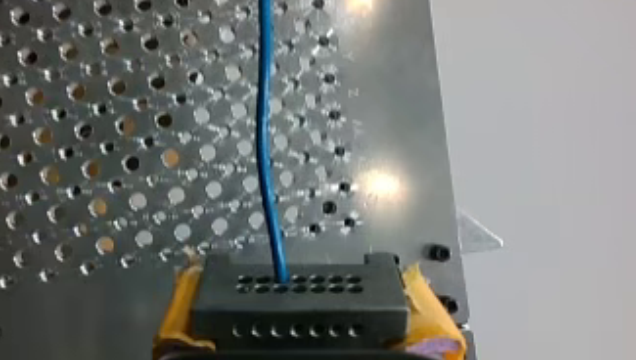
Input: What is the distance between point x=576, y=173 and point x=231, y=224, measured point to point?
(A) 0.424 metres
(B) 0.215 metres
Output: (B)
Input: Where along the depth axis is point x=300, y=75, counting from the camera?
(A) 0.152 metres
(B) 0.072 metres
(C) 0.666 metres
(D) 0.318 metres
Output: (D)
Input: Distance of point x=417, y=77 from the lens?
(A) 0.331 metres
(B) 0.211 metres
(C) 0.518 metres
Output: (A)
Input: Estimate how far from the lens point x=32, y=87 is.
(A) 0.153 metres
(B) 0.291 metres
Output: (B)
